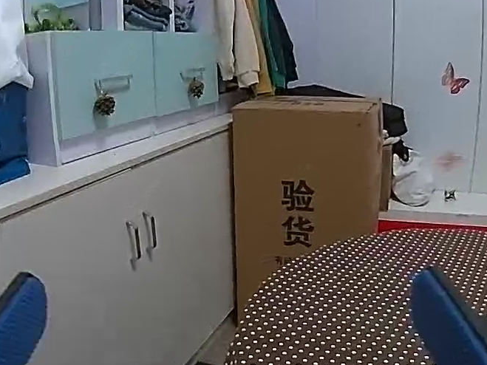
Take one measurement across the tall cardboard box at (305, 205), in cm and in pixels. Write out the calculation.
Real size ≈ 46.8 cm
Edges: (234, 207), (379, 203)
Apparent size = √((379 - 234)² + (207 - 203)²) = 145 px
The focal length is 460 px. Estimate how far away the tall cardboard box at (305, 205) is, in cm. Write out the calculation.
Distance = focal length · real size / apparent size = 460 · 46.8 / 145 = 148.5 cm
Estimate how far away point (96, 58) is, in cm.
102.7
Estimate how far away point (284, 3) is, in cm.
194.0
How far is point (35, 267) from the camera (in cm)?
75.9
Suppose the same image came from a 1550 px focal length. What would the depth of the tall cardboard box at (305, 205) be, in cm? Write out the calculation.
Distance = focal length · real size / apparent size = 1550 · 46.8 / 145 = 500.3 cm
